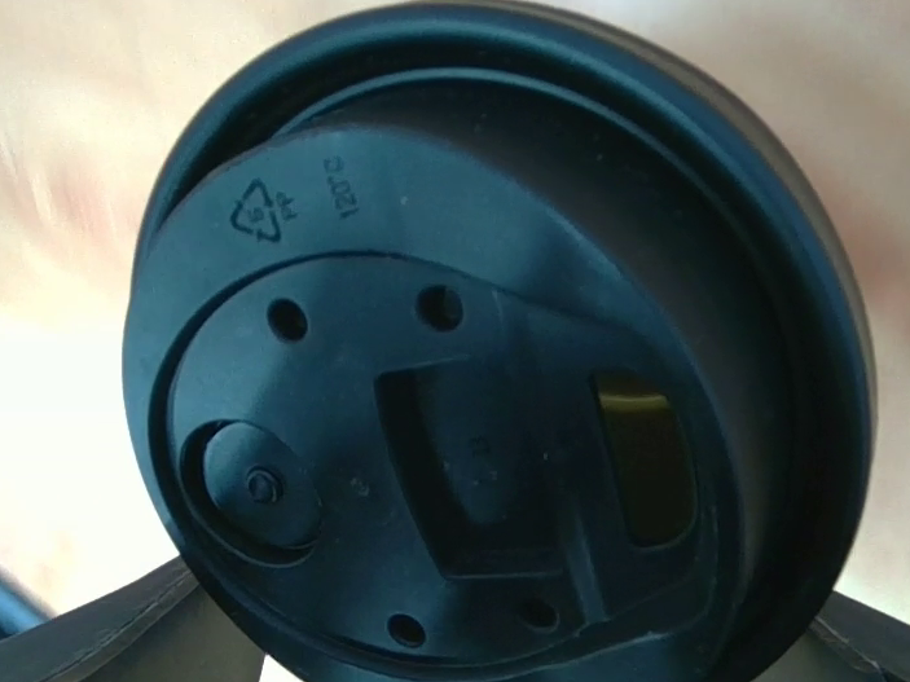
fingertip distance (the lid near x=482, y=350) = 74 mm
